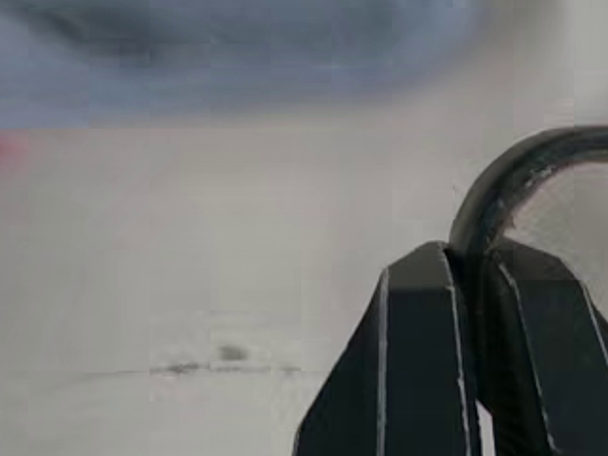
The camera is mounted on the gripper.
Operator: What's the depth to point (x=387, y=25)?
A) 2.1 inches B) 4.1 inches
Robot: B) 4.1 inches
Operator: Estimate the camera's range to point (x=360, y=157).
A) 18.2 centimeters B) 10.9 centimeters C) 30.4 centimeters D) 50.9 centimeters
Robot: B) 10.9 centimeters
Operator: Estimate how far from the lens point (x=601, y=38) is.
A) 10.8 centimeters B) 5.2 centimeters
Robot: A) 10.8 centimeters
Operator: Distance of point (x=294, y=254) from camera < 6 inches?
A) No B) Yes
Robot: B) Yes
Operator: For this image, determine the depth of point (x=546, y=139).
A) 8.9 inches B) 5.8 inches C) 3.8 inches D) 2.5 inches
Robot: C) 3.8 inches
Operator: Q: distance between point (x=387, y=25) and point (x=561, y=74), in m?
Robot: 0.027 meters
